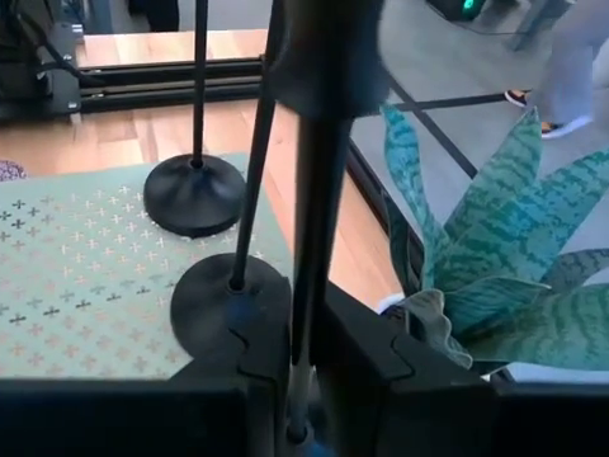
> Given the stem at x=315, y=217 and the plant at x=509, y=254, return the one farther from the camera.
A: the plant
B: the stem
A
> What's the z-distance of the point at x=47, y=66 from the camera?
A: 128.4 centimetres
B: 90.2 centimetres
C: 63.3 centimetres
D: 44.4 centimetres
D
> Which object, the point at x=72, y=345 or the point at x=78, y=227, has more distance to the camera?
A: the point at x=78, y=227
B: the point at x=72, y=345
A
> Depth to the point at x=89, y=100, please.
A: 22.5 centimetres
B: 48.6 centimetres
B
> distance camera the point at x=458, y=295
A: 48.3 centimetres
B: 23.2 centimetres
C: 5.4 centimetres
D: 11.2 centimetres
B
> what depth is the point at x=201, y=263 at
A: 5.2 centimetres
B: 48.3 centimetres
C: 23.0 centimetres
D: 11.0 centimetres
C
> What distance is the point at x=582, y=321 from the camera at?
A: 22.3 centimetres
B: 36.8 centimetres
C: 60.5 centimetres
A
